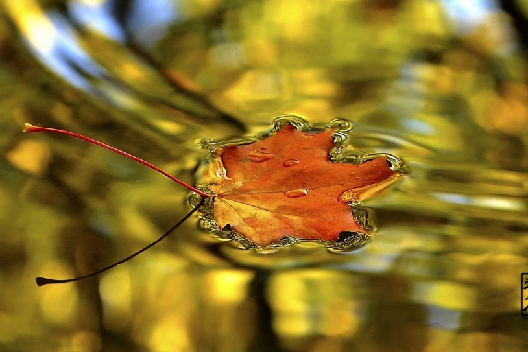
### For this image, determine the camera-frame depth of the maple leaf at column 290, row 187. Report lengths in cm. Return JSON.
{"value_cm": 36.3}

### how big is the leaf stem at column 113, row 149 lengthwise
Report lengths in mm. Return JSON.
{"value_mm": 76}

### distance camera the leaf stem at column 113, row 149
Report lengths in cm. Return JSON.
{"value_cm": 37.5}

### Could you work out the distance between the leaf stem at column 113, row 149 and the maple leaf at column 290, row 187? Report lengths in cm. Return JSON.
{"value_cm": 7.6}

